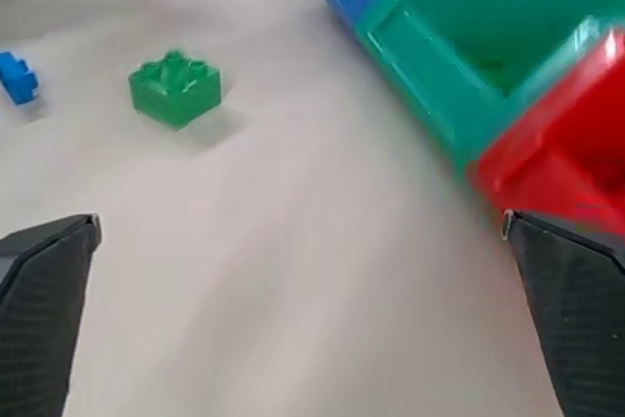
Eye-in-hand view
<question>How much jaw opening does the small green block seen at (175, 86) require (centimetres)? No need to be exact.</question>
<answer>4 centimetres</answer>
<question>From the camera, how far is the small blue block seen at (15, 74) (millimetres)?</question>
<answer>294 millimetres</answer>
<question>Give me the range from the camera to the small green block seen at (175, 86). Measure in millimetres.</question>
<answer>282 millimetres</answer>
